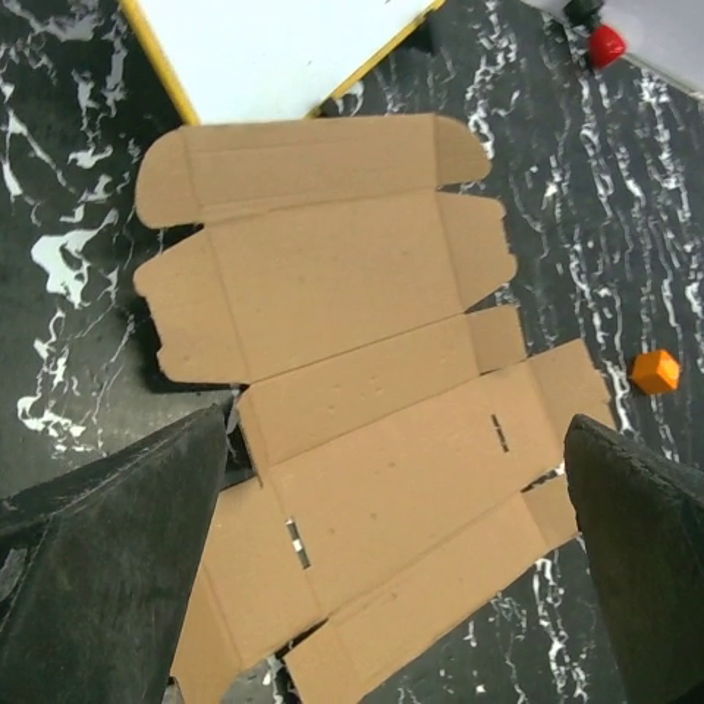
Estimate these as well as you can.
Operator: Where is the orange block seen at (654, 373) relative to the box seen at (401, 421) in the image, left or right?
Robot: right
Operator: Considering the gripper fingers open to 0.7 inches, is the orange block seen at (654, 373) narrow enough to fit between them?
Robot: no
